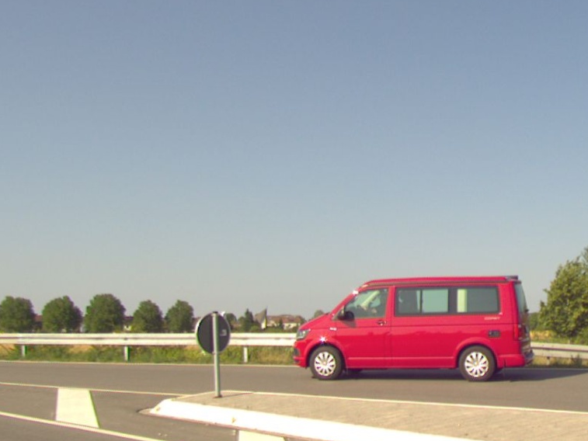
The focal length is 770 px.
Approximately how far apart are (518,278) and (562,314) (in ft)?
3.83

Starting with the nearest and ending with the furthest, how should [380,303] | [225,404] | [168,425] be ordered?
[168,425] → [225,404] → [380,303]

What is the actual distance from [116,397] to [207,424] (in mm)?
4095

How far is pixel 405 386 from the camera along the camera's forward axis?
45.5 feet

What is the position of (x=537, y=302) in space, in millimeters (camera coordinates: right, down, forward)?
(4453, 1429, 13650)

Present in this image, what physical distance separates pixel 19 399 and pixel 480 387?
26.2ft

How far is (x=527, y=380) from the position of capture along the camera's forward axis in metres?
13.7

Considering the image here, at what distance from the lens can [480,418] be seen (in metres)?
8.62

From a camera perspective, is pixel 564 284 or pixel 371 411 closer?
pixel 371 411

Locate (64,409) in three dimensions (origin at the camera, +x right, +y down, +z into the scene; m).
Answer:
(-3.44, 2.83, 12.36)

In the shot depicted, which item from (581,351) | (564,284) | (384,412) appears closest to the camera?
(384,412)

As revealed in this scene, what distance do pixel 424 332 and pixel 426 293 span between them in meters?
0.75

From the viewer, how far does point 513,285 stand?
45.8 feet

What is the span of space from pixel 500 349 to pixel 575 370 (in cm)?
343

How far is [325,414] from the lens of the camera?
9535 mm

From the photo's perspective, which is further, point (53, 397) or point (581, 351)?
point (581, 351)

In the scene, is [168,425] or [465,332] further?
[465,332]

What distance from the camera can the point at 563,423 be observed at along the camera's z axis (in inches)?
318

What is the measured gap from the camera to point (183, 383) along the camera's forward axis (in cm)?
1632

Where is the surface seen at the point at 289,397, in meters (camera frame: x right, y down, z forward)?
(-0.06, 2.86, 12.88)

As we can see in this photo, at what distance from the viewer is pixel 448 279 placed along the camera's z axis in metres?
14.5

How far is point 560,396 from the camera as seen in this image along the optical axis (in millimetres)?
11765

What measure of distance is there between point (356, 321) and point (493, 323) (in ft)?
8.75
